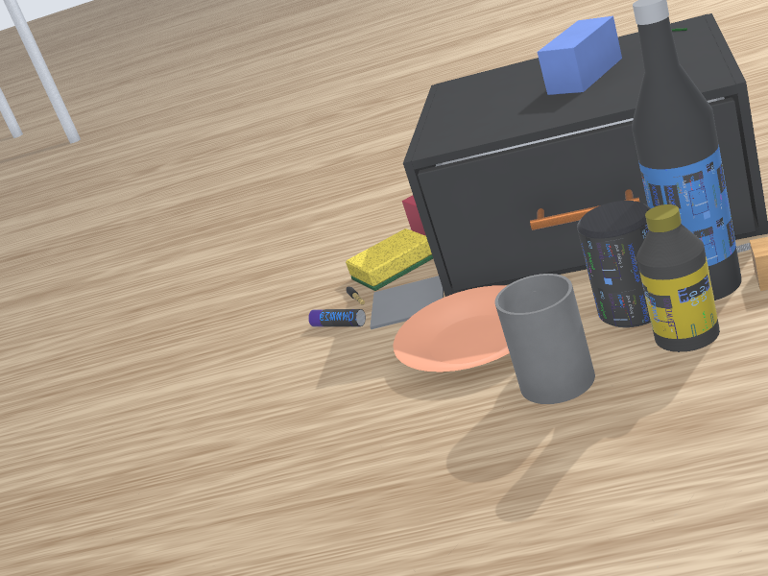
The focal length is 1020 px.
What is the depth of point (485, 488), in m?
0.87
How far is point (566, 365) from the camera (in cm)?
93.0
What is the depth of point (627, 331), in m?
1.02
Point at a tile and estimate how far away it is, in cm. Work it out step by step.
Position in the image: (403, 301)
Edges: (372, 311), (442, 293)
Apparent size = √((442 - 372)² + (311 - 293)²) = 72 px
True size ≈ 8.8 cm
Distance = focal length × true size / apparent size = 1020 × 8.8 / 72 = 124.7 cm
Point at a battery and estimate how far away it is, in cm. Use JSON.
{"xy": [337, 318], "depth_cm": 120.5}
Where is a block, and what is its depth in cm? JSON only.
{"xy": [580, 56], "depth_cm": 114.4}
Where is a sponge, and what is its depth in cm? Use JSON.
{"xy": [390, 259], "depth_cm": 127.5}
